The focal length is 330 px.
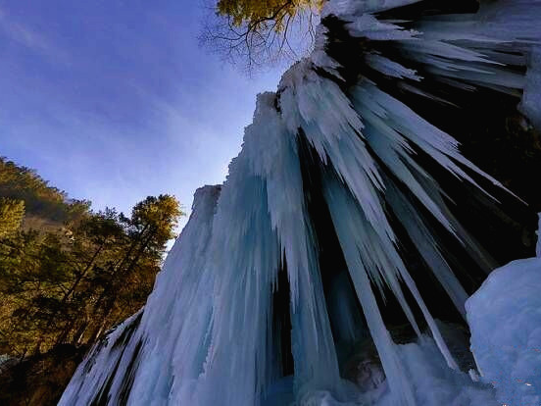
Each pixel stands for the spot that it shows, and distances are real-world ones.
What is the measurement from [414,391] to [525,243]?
48.2 inches

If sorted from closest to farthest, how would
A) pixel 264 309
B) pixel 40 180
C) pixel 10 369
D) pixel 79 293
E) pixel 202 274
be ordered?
pixel 264 309, pixel 202 274, pixel 10 369, pixel 79 293, pixel 40 180

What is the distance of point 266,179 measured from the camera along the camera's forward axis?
249 centimetres

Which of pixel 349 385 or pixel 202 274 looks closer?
pixel 349 385

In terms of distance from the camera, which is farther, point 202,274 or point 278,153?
point 202,274

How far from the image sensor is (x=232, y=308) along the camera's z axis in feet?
7.09

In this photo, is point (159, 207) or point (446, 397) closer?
point (446, 397)

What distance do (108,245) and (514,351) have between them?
62.1ft

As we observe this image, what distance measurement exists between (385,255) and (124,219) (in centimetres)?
1807

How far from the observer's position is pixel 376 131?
2076mm

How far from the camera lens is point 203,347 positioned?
2.26 metres

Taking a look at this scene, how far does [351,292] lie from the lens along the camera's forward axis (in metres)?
2.67

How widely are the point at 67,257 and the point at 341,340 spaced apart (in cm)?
1918

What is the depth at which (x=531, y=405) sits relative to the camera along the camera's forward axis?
0.87 m

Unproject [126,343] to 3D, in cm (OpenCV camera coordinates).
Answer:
(-207, 203, 477)

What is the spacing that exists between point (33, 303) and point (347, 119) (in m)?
15.7

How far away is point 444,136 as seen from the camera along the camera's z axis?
5.76ft

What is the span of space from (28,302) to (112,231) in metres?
4.57

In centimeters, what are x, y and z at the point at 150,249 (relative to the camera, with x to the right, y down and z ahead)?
(-637, 247, 1757)

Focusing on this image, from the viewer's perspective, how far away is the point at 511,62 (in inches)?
72.0

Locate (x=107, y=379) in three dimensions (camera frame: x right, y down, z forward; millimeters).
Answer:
(-2303, 2484, 4674)

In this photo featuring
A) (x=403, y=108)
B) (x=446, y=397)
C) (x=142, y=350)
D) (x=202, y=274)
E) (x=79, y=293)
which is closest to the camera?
(x=446, y=397)

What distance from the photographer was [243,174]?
8.41 ft
